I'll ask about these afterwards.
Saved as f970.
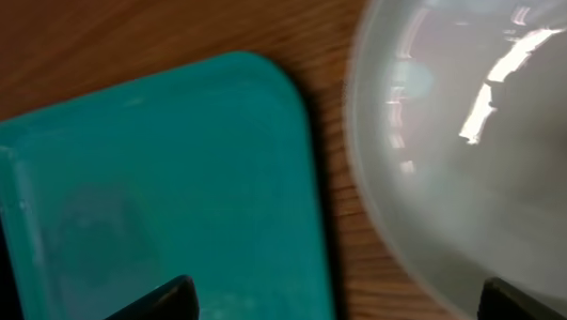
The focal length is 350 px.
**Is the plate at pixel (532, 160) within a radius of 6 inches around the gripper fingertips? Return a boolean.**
true

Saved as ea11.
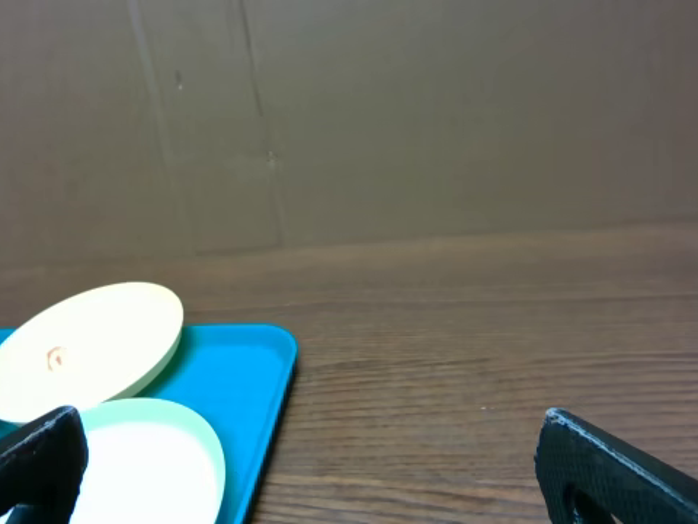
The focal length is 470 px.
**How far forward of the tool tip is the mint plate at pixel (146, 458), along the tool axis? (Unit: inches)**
6.8

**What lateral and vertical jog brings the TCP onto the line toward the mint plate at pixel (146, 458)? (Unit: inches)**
left 4.6; down 7.7

